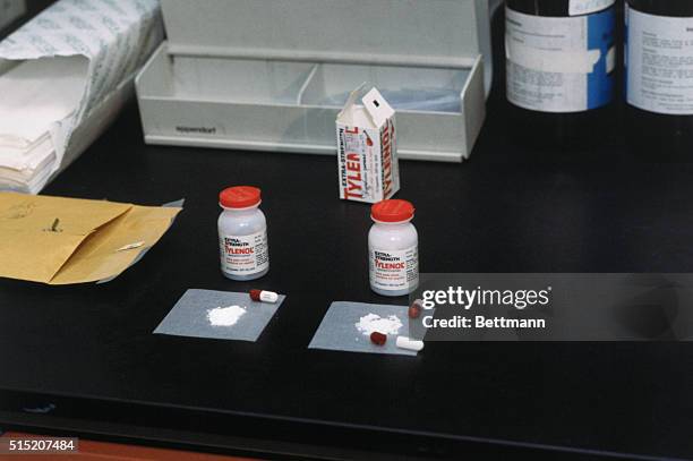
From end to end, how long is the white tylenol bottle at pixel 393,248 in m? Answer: Approximately 0.07 metres.
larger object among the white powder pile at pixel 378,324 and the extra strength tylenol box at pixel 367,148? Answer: The extra strength tylenol box.
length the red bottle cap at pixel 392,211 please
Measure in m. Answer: Approximately 0.03 metres.
